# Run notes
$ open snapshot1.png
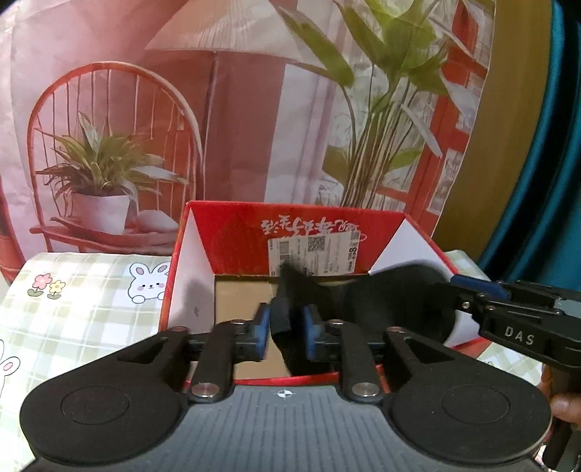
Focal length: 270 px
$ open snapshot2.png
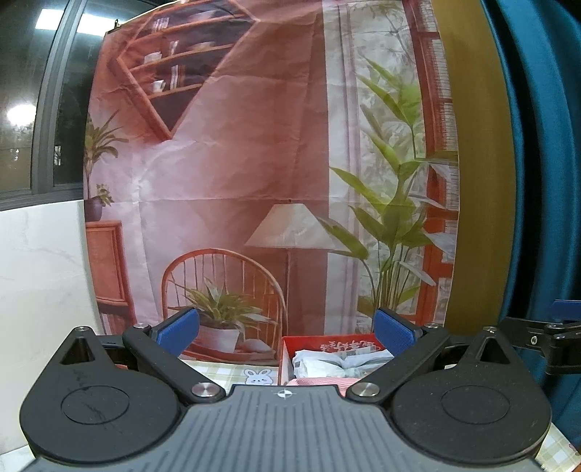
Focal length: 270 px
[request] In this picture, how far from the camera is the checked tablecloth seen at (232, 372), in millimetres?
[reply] 670 millimetres
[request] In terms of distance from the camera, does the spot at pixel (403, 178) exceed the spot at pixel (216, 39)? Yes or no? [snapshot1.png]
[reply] yes
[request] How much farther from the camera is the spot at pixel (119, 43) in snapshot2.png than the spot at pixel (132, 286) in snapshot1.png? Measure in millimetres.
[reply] 346 millimetres
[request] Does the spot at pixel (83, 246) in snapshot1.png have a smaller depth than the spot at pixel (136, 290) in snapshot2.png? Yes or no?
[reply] yes
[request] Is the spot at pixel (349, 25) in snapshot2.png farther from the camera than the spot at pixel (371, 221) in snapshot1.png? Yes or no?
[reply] yes
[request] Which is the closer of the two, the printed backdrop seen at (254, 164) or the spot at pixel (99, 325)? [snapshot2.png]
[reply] the printed backdrop seen at (254, 164)
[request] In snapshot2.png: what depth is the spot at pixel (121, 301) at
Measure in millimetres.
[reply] 854 millimetres
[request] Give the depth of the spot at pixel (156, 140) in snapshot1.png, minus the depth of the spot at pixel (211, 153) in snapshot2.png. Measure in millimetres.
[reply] -353 millimetres
